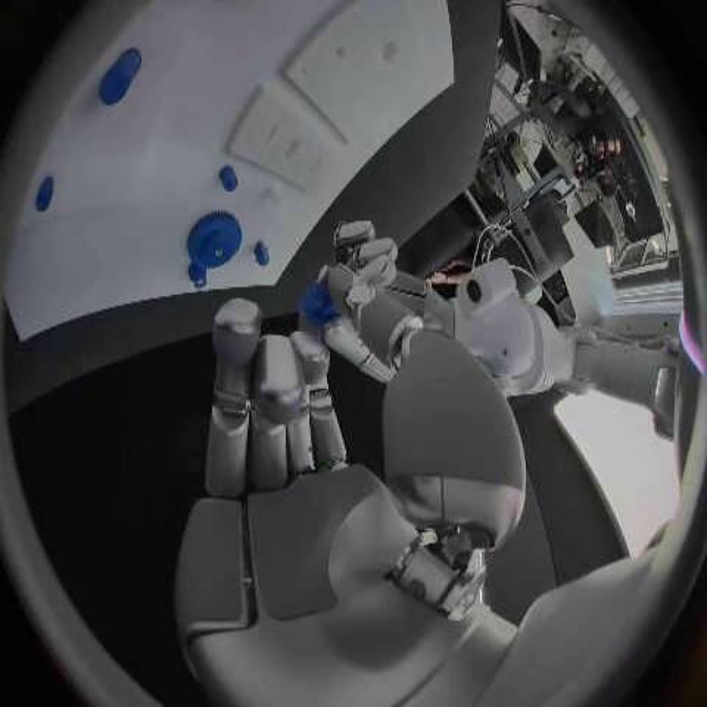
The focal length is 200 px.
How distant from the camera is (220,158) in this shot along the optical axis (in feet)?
0.367

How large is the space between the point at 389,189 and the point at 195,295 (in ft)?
1.129

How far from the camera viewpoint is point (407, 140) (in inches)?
8.49

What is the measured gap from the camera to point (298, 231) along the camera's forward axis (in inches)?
10.54

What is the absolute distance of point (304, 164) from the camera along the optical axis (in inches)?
6.58

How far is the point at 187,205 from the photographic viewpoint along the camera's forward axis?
123 mm

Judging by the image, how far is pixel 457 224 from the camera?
3.472 ft

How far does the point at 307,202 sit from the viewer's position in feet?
0.743

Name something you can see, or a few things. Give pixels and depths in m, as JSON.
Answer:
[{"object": "blue gear", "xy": [215, 237], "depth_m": 0.159}]

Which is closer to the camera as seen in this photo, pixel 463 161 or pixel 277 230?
pixel 277 230

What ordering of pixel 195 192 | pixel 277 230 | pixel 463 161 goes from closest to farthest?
pixel 195 192, pixel 277 230, pixel 463 161

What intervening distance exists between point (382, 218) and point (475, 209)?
912 millimetres

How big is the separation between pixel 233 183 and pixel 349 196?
0.190 m

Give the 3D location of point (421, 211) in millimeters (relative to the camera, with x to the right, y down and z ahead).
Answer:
(200, -307, 466)

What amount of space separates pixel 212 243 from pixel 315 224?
0.540 feet

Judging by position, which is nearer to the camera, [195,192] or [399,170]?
[195,192]

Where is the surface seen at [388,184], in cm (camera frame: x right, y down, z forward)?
(6.9, -23.3, 29.3)

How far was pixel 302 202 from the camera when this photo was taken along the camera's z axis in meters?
0.221
